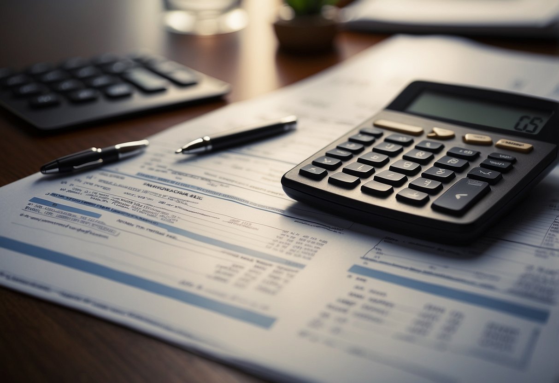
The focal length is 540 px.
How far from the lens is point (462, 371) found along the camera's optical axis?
235mm

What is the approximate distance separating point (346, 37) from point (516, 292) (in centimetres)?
65

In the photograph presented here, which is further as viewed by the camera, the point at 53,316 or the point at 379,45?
the point at 379,45

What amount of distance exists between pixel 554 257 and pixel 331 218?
134 mm

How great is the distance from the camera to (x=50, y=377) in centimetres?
25

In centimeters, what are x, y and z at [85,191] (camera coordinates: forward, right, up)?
(40, -14, 0)

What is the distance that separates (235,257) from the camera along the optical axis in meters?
0.32

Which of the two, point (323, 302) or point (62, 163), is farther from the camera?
point (62, 163)

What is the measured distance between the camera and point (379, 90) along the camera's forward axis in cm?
62

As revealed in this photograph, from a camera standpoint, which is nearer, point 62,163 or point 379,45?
point 62,163

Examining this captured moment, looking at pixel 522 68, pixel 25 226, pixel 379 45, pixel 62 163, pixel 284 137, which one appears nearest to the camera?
pixel 25 226

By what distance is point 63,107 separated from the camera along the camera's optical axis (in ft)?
1.77

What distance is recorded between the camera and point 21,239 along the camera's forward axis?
33 cm

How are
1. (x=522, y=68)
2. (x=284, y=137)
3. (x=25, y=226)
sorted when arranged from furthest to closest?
(x=522, y=68) > (x=284, y=137) > (x=25, y=226)

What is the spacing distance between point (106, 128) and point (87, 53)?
306 millimetres

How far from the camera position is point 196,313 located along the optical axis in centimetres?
27

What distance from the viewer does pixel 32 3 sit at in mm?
1078

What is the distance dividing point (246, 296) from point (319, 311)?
0.13 feet

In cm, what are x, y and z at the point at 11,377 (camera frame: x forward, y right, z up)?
(25, -12, -9)

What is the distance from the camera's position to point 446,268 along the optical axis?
0.30 m

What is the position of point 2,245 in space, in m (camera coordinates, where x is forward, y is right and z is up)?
(0.33, -0.17, -0.03)

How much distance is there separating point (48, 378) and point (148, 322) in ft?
0.17

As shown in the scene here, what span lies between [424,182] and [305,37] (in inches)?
18.8
